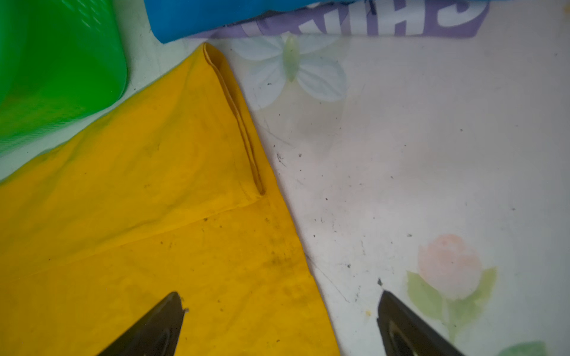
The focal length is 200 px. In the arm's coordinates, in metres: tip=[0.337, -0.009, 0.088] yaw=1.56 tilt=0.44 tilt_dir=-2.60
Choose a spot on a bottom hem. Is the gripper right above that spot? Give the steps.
Bottom hem: at (243, 132)
Where the gripper would land: (298, 244)
Error right in the image ≈ -0.047 m
Error up in the image ≈ 0.086 m
Image right, in the arm's axes = (cos(yaw), sin(yaw)) = (cos(1.56), sin(1.56)) = (0.011, 1.000)
Image up, in the arm's axes = (-sin(yaw), cos(yaw)) = (-1.000, 0.011)
Move = error right × image right + error up × image up = -0.047 × (0.011, 1.000) + 0.086 × (-1.000, 0.011) = (-0.087, -0.046) m
New position = tip + move = (0.337, -0.009) + (-0.087, -0.046) = (0.250, -0.055) m
Distance to move = √((-0.087)² + (-0.046)²) = 0.098 m
Lined up (within 0.02 m)? 0.098 ≥ 0.02, so no
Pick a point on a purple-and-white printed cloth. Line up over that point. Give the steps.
Purple-and-white printed cloth: at (370, 21)
Where the gripper would land: (298, 244)
Error right in the image ≈ 0.048 m
Error up in the image ≈ 0.152 m
Image right, in the arm's axes = (cos(yaw), sin(yaw)) = (cos(1.56), sin(1.56)) = (0.011, 1.000)
Image up, in the arm's axes = (-sin(yaw), cos(yaw)) = (-1.000, 0.011)
Move = error right × image right + error up × image up = 0.048 × (0.011, 1.000) + 0.152 × (-1.000, 0.011) = (-0.151, 0.050) m
New position = tip + move = (0.337, -0.009) + (-0.151, 0.050) = (0.186, 0.041) m
Distance to move = √((-0.151)² + 0.050²) = 0.159 m
Lined up before moving (within 0.02 m)? 0.159 ≥ 0.02, so no
